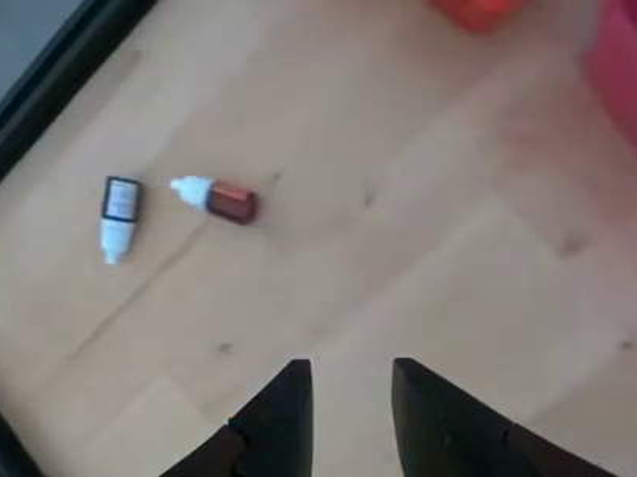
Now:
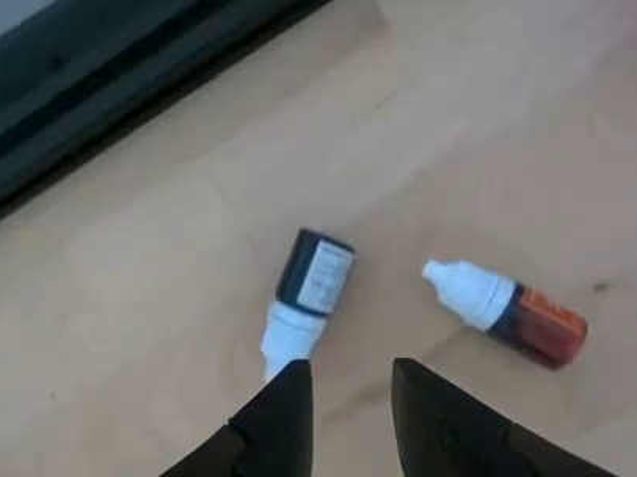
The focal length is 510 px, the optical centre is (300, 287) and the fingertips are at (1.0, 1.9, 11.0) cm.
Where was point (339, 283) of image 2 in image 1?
[132, 201]
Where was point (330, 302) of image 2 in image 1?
[128, 212]
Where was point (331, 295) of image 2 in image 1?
[128, 208]
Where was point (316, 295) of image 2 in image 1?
[117, 209]
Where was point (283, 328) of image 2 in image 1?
[111, 232]
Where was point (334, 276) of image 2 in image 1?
[127, 198]
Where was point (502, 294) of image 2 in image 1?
[203, 187]
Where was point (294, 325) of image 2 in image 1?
[117, 229]
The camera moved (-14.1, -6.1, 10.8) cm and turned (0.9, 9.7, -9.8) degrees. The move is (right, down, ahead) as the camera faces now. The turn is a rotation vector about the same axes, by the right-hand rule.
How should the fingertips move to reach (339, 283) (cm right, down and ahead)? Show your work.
In image 1: (132, 201)
Lens distortion: small
Without the rotation = (132, 201) rotated by (-0.9, -9.7, 9.8) degrees = (49, 166)
Parallax in x = 49 − 339 = -290 px
Pixels from centre = 49 − 300 = -251 px
Depth = (focal length × move right − pixels from centre × move ahead) / parallax = (510 × (-14.1) − (-251) × 10.8) / (-290) = (-7191 − (-2710.8)) / (-290) = -4480.2 / (-290) = 15.4 cm
Right of the camera = (x − centre x) × depth / focal length = (339 − 300) × 15.4 / 510 = 1.2 cm
Down from the camera = (y − centre y) × depth / focal length = (283 − 287) × 15.4 / 510 = -0.1 cm
Offset = (right, down, depth) − fingertips = (1.2, -0.1, 15.4) − (1.0, 1.9, 11.0) = (0.2, -2.0, 4.4) cm
Between the fingers? no
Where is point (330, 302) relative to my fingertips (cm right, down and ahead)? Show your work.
In image 1: (128, 212)
Lens distortion: small
Without the rotation = (128, 212) rotated by (-0.9, -9.7, 9.8) degrees = (42, 177)
Parallax in x = 42 − 330 = -288 px
Pixels from centre = 42 − 300 = -258 px
Depth = (focal length × move right − pixels from centre × move ahead) / parallax = (510 × (-14.1) − (-258) × 10.8) / (-288) = (-7191 − (-2786.4)) / (-288) = -4404.6 / (-288) = 15.3 cm
Right of the camera = (x − centre x) × depth / focal length = (330 − 300) × 15.3 / 510 = 0.9 cm
Down from the camera = (y − centre y) × depth / focal length = (302 − 287) × 15.3 / 510 = 0.5 cm
Offset = (right, down, depth) − fingertips = (0.9, 0.5, 15.3) − (1.0, 1.9, 11.0) = (-0.1, -1.4, 4.3) cm
Between the fingers? no
